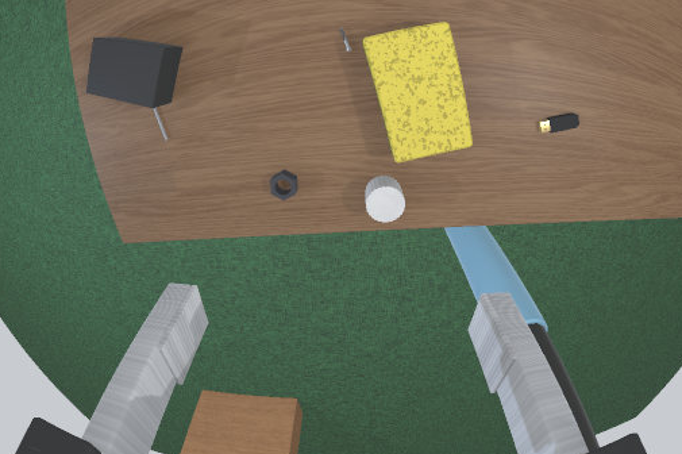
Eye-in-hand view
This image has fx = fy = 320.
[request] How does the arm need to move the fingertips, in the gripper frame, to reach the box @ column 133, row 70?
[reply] 19.8 cm left, then 9.4 cm up, then 19.7 cm forward
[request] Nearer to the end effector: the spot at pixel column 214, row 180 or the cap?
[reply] The cap
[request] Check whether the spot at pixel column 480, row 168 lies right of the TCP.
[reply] Yes
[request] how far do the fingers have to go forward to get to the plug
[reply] About 21.7 cm
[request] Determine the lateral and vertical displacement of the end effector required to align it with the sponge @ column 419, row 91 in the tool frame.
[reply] 6.4 cm right, then 5.5 cm up
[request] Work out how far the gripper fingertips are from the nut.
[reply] About 24.2 cm
